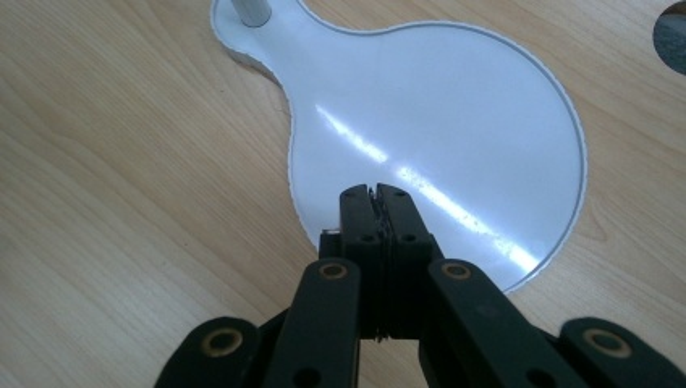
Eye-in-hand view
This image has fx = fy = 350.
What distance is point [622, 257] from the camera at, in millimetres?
Maybe 201 mm.
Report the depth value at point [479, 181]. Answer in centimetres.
Roughly 20.1 cm from the viewpoint.
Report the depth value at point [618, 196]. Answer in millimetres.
It's roughly 205 mm from the lens.
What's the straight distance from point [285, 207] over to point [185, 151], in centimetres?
I'd say 7.7 cm.
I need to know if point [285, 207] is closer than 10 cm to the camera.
no
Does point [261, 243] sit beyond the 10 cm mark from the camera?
yes
